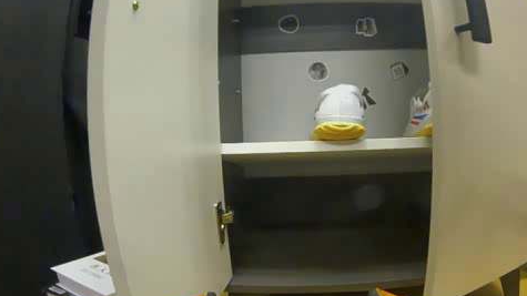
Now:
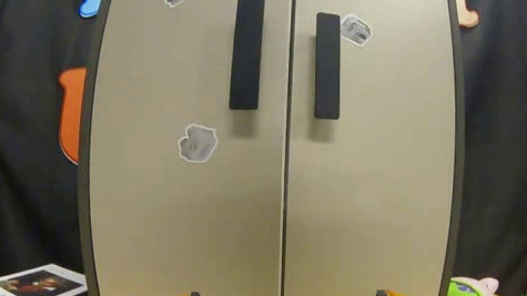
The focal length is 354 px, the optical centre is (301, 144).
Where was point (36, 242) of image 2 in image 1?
hidden
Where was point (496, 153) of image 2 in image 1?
out of view
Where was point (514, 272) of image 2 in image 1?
out of view
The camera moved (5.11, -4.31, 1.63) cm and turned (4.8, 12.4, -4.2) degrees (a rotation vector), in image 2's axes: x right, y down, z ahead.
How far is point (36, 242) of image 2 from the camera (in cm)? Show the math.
Match in image 1: hidden, so can't triangulate
Estimated depth ≈ 72.9 cm
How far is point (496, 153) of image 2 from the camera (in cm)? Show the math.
Match in image 1: out of view, so can't triangulate
Estimated depth ≈ 107.4 cm
